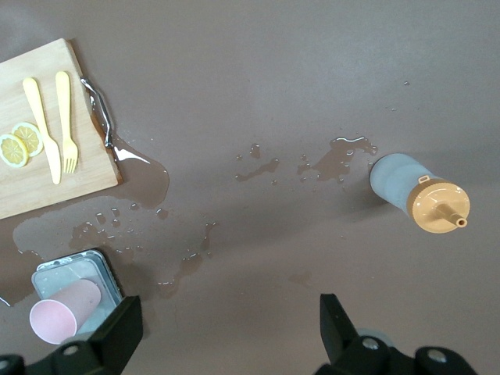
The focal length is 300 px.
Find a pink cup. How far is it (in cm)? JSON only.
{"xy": [58, 316], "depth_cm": 45.6}
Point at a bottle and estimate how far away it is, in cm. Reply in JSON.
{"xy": [438, 205], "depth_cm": 29.6}
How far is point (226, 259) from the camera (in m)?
0.53
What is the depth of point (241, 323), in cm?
55.3
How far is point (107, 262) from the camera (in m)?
0.56
